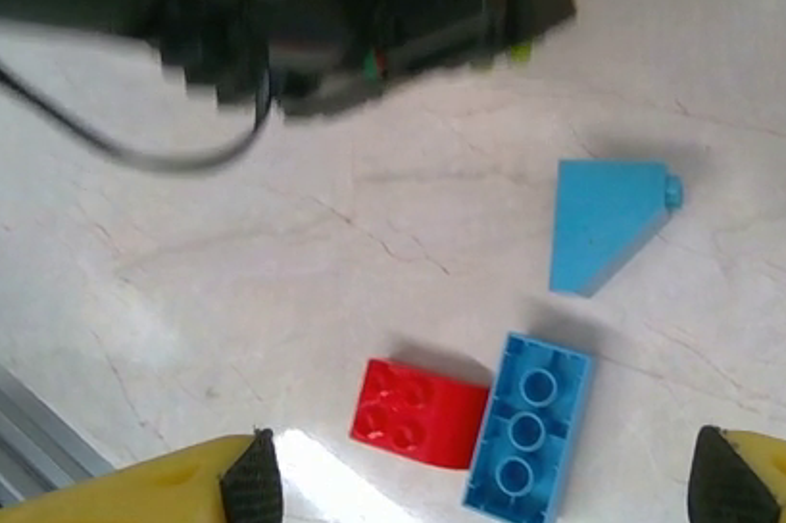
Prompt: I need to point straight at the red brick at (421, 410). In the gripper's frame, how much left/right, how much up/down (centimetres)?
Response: The in-plane displacement from the gripper axis to the red brick at (421, 410) amounts to 2.1 cm left and 12.8 cm down.

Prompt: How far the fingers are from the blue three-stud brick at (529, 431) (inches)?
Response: Approximately 7.3 in.

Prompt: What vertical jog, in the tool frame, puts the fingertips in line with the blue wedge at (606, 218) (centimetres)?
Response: For the arm to point straight at the blue wedge at (606, 218), its up/down shift in the gripper's frame is 5.4 cm down.

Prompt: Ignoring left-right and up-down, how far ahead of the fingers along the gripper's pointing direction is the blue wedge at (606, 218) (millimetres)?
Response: I'd say 165 mm.

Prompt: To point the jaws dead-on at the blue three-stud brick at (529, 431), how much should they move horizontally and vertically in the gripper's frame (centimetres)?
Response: The in-plane displacement from the gripper axis to the blue three-stud brick at (529, 431) amounts to 1.9 cm right and 12.6 cm down.

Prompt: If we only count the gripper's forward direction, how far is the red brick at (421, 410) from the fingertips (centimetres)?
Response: Roughly 15.0 cm ahead of the tips.

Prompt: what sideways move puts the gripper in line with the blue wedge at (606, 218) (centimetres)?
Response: 4.5 cm right to line up with the blue wedge at (606, 218).

